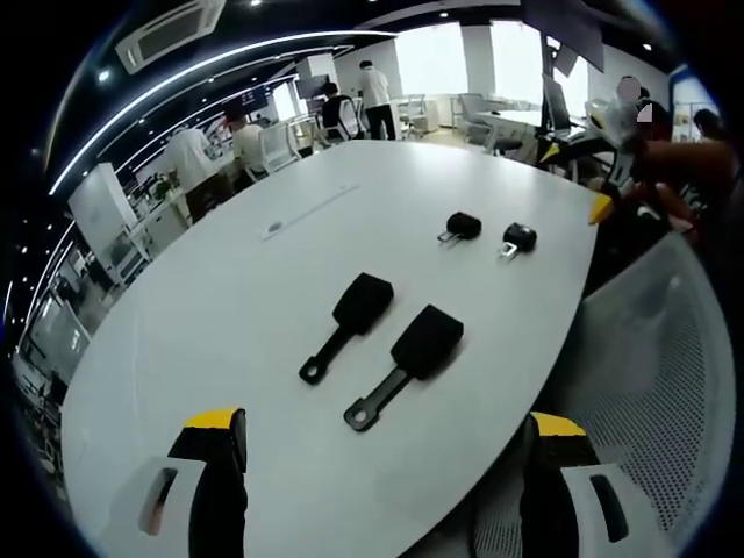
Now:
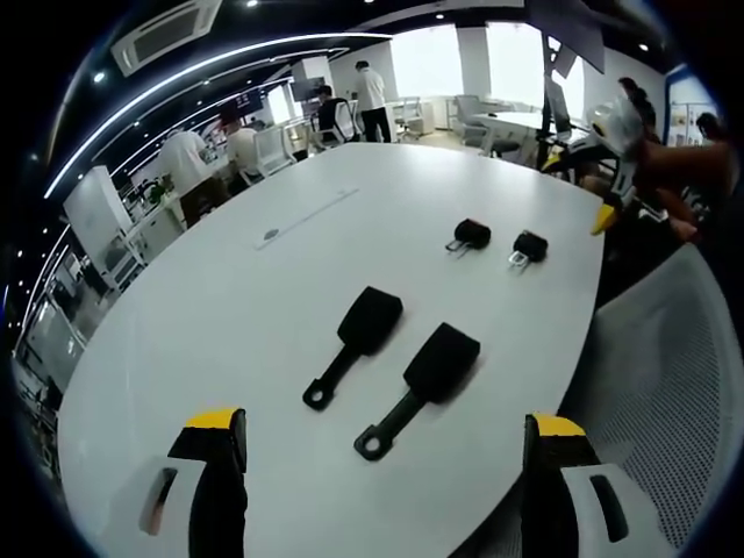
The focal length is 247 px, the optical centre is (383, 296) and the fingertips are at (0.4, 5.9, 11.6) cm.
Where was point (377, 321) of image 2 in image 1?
[369, 304]
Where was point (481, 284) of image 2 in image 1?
[470, 272]
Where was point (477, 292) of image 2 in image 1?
[465, 279]
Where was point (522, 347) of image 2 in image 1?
[506, 330]
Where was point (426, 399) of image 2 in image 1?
[411, 375]
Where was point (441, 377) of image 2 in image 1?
[427, 355]
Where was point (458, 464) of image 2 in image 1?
[441, 437]
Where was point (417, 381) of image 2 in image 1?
[404, 358]
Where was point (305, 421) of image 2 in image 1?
[299, 395]
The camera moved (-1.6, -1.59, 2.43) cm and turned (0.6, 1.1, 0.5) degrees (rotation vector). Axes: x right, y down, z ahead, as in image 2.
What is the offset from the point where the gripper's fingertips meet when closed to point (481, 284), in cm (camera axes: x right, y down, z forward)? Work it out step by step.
Match in image 1: (470, 272)
Lens distortion: too large to triangulate
Depth by eye ≈ 31.8 cm
Right of the camera ≈ 13.4 cm
Down from the camera ≈ -1.7 cm
From the fingertips = (right, down, depth) − fingertips = (13.4, -1.7, 31.8) − (0.4, 5.9, 11.6) = (13.0, -7.6, 20.2) cm
Between the fingers? no
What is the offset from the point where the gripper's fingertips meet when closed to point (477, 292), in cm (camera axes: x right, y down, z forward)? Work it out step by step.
Match in image 1: (465, 279)
Lens distortion: too large to triangulate
Depth by eye ≈ 31.1 cm
Right of the camera ≈ 12.4 cm
Down from the camera ≈ -0.6 cm
From the fingertips = (right, down, depth) − fingertips = (12.4, -0.6, 31.1) − (0.4, 5.9, 11.6) = (12.0, -6.5, 19.5) cm
Between the fingers? no
